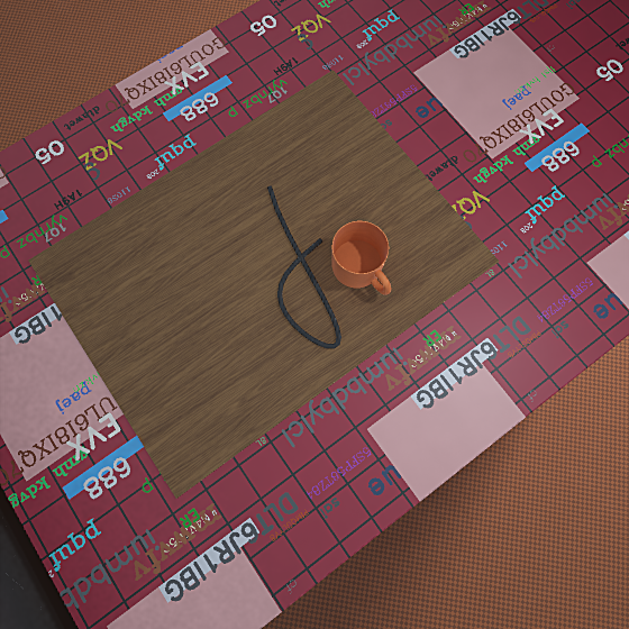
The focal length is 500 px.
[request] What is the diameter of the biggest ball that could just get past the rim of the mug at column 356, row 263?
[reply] Approximately 71 millimeters
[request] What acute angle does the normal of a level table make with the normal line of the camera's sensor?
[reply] Approximately 14 deg
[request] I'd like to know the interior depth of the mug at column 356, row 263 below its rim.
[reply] Approximately 58 millimeters
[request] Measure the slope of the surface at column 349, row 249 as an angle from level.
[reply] Approximately 1 deg
